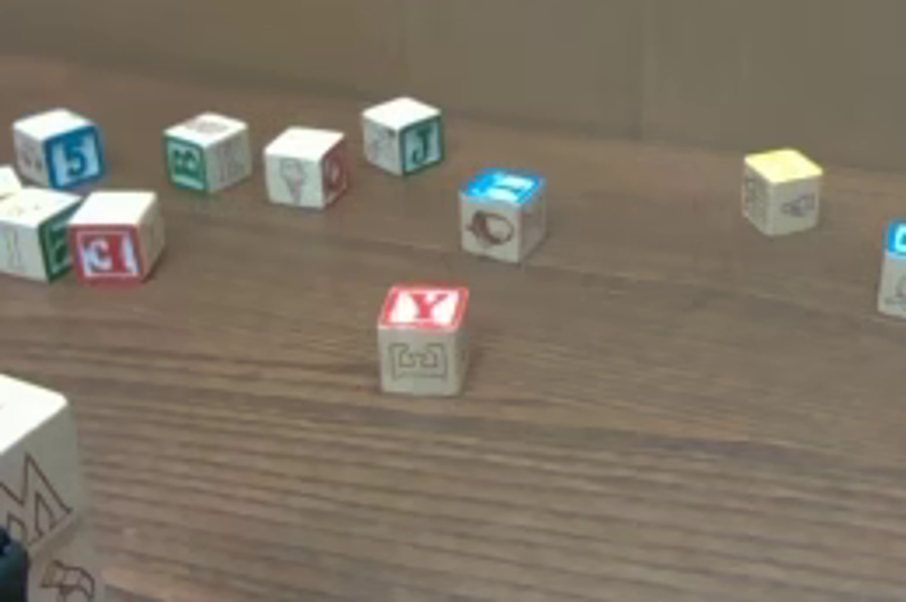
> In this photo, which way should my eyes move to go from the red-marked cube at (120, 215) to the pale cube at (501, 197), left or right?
right
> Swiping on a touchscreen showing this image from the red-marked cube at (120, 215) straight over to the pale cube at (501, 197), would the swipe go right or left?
right
